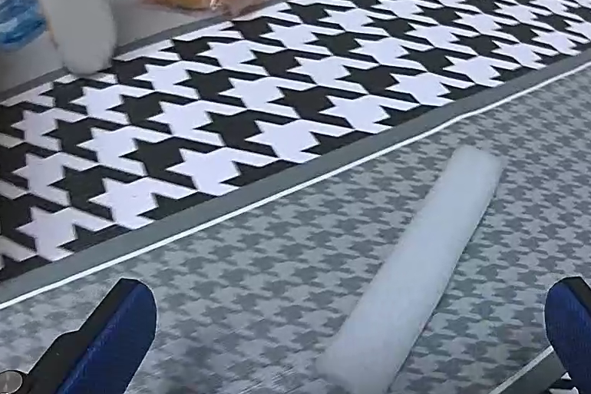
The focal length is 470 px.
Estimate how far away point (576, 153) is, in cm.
21.0
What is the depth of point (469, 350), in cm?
14.5
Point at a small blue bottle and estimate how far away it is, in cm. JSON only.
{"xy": [14, 12], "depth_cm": 23.1}
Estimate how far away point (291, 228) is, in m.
0.17
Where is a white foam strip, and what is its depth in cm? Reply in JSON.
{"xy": [377, 335], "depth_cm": 13.9}
